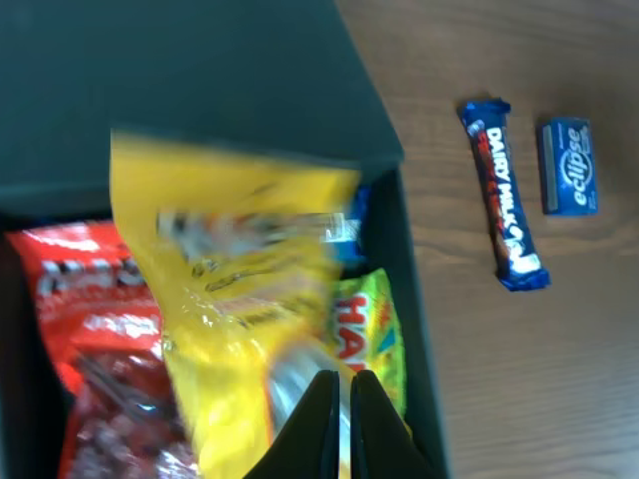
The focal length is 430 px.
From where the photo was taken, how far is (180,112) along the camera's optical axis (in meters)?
0.223

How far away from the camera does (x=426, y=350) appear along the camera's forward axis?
0.726 feet

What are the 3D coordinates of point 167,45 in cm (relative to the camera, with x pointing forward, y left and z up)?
(24.9, 8.6, 11.0)

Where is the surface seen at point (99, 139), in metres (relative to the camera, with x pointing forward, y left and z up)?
(0.206, 0.102, 0.047)

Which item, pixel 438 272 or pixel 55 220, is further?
pixel 438 272

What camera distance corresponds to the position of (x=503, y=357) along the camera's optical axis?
322 millimetres

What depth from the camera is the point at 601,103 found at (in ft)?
1.227

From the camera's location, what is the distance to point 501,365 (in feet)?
1.055

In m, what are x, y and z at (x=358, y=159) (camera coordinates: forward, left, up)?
(0.222, -0.020, 0.041)

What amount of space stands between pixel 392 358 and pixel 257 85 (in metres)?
0.170

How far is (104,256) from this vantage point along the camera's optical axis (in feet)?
0.668

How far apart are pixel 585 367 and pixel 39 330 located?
377mm

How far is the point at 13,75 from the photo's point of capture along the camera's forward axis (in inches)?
8.72

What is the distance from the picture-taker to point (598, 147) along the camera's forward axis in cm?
36.8

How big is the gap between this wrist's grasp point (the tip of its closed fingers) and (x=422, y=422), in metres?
0.157

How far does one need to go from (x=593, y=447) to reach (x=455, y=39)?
1.143ft

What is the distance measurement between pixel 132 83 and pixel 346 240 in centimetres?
14.2

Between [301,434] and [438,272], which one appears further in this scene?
[438,272]

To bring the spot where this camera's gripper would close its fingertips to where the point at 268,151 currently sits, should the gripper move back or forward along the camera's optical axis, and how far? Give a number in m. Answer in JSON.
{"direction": "forward", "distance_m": 0.121}

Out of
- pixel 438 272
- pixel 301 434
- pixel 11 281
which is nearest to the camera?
pixel 301 434

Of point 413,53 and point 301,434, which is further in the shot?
point 413,53

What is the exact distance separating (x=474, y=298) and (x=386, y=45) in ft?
0.669

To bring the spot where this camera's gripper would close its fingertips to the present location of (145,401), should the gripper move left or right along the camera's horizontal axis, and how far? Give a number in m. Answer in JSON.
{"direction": "left", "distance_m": 0.085}

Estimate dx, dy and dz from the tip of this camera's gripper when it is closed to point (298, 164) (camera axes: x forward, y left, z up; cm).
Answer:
(11.9, 1.4, 7.1)

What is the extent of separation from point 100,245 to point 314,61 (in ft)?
0.516

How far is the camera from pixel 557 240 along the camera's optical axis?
1.134ft

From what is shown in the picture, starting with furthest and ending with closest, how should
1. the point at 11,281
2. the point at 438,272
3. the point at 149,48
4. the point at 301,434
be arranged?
1. the point at 438,272
2. the point at 149,48
3. the point at 11,281
4. the point at 301,434
